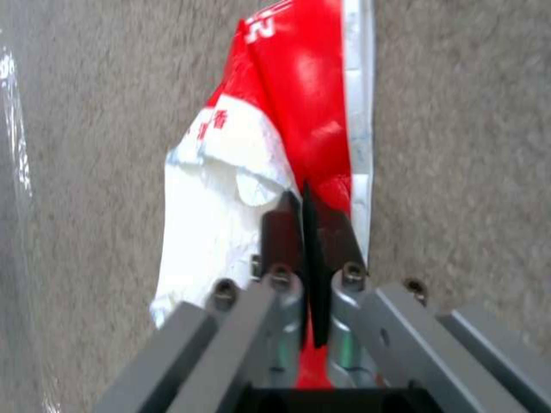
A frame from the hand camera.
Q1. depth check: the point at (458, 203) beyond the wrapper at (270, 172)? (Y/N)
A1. N

